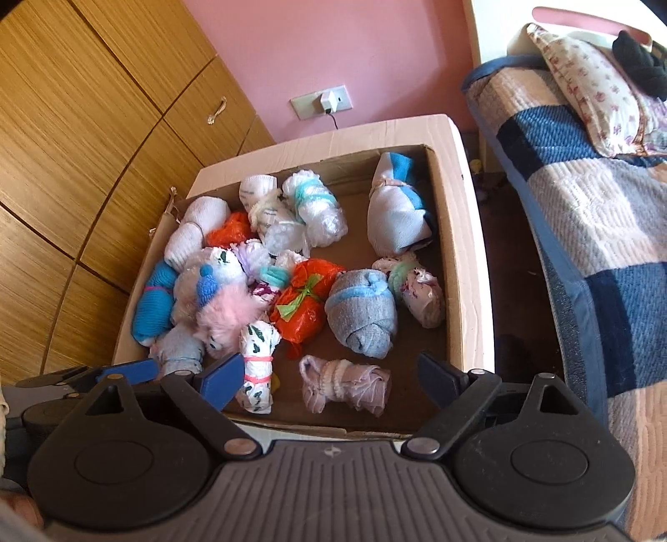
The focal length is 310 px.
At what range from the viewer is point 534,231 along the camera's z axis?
1.390 feet

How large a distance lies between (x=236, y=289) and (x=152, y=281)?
12.7cm

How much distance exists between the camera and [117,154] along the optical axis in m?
0.393

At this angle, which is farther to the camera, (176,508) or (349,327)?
(349,327)

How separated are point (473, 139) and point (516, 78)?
0.350 m

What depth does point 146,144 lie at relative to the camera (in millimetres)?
455

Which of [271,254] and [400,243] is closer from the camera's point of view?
[400,243]

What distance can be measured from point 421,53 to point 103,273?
86.8 centimetres

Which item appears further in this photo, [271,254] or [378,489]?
[271,254]

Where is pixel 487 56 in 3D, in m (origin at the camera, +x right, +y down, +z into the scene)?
(0.364, -0.542, 0.515)

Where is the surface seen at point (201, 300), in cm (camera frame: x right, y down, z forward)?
(-10.9, 1.3, 23.9)

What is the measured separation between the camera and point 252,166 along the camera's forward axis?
0.396 meters

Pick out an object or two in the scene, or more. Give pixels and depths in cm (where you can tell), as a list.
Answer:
- blue sock roll (151, 307): 28.0 cm
- grey sock roll (362, 318): 18.7 cm
- pink fluffy toy (227, 318): 22.8 cm
- quilted bed (583, 199): 34.0 cm
- cardboard box (463, 250)
- pale pink sock roll (344, 385): 18.9 cm

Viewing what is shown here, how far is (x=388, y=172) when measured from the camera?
0.242 m

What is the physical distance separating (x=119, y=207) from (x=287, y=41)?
0.595m

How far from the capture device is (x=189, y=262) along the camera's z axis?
0.282 meters

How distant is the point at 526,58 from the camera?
484mm

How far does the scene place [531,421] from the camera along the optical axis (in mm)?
57
